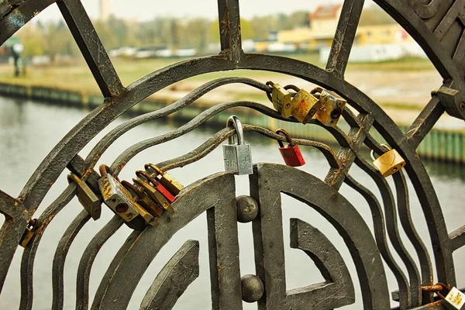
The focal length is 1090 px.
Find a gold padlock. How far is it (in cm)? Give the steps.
Pixel: (143, 199)
Edges: (122, 180), (162, 215)
Apparent span = √((162 - 122)² + (215 - 180)²) = 53 px
True span ≈ 6.4 cm
Distance from the camera = focal length · true span / apparent span = 1090 · 6.4 / 53 = 131.6 cm
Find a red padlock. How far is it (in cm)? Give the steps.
Pixel: (290, 151)
Edges: (278, 129), (298, 166)
Apparent span = √((298 - 278)² + (166 - 129)²) = 42 px
True span ≈ 5.5 cm
Distance from the camera = focal length · true span / apparent span = 1090 · 5.5 / 42 = 142.7 cm
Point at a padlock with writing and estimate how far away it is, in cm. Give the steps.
Pixel: (237, 151)
Edges: (232, 115), (240, 173)
Apparent span = √((240 - 232)² + (173 - 115)²) = 59 px
True span ≈ 7.4 cm
Distance from the camera = focal length · true span / apparent span = 1090 · 7.4 / 59 = 136.7 cm
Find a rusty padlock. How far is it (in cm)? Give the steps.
Pixel: (116, 195)
Edges: (99, 167), (132, 219)
Apparent span = √((132 - 99)² + (219 - 167)²) = 62 px
True span ≈ 7.4 cm
Distance from the camera = focal length · true span / apparent span = 1090 · 7.4 / 62 = 130.1 cm
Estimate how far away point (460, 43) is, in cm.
158.4
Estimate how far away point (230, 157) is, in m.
1.382
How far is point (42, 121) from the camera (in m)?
1.819
